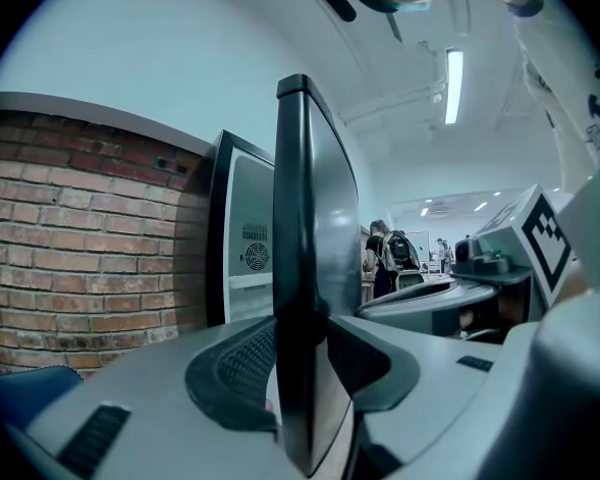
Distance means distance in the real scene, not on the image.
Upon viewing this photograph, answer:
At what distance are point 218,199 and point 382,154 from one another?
355.5 cm

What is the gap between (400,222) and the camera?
175.42 inches

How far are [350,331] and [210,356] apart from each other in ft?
0.221

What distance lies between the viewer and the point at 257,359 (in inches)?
2.74

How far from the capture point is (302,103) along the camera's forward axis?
0.106m

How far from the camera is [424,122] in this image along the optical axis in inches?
65.19

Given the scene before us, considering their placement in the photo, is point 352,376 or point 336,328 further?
point 336,328

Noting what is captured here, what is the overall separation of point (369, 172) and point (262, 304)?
10.109 feet

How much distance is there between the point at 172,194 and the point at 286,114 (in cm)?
55.4

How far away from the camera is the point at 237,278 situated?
15.57 inches

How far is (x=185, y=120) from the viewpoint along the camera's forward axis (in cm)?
35.4

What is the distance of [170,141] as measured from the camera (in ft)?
1.233

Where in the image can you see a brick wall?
(75,252)

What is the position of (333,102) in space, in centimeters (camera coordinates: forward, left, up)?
(154.4, -42.4, 175.1)

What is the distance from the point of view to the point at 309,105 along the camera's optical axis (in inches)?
4.25

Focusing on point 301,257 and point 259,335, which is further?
point 301,257

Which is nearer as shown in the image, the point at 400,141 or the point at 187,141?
the point at 187,141

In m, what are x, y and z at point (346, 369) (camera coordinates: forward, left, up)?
(0.071, -0.027, -0.075)
